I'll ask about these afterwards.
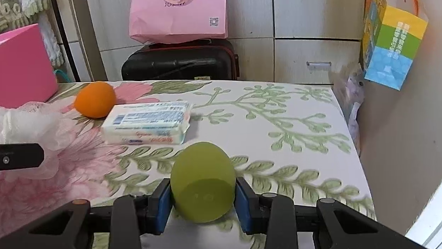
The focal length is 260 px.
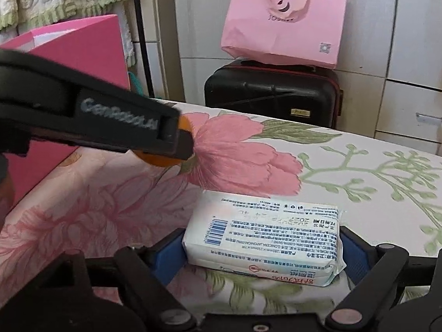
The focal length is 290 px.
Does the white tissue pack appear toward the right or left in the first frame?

left

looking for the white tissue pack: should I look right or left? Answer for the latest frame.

right

